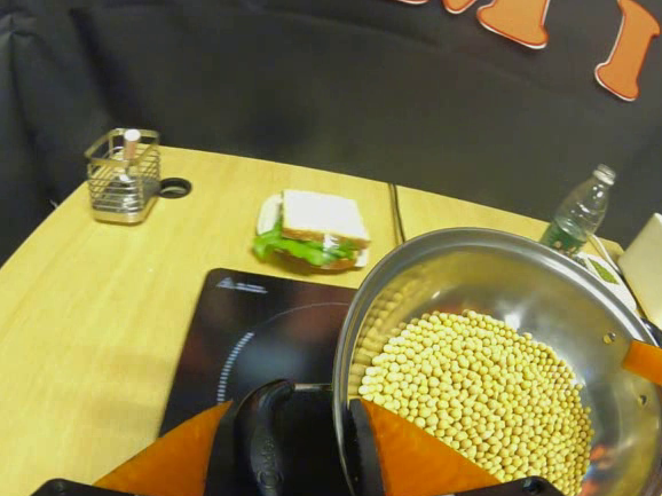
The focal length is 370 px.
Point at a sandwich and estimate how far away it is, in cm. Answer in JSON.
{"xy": [310, 223], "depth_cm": 43.9}
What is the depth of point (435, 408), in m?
0.18
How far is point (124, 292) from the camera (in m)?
0.34
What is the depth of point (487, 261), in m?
0.24
